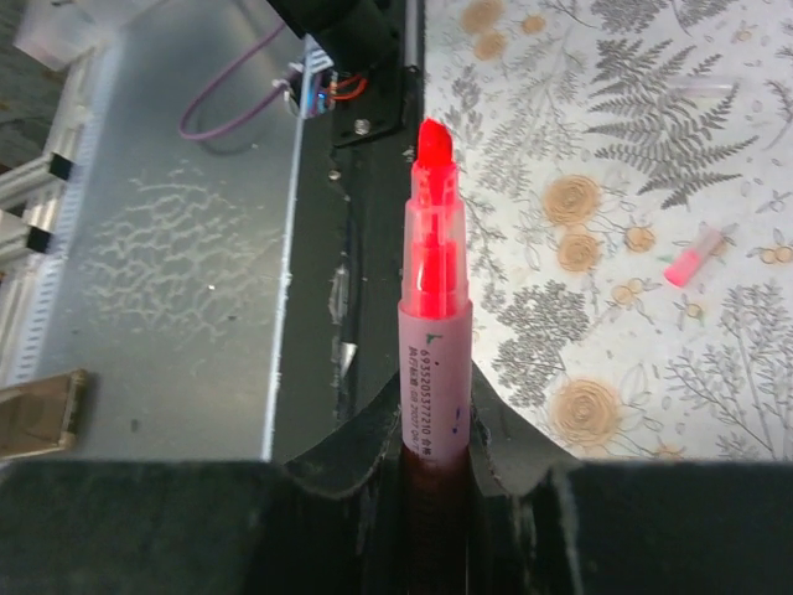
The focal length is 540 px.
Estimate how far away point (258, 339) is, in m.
0.450
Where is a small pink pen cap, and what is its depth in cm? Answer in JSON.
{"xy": [678, 273], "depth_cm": 32.6}
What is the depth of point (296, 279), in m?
0.454
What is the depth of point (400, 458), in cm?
8.7
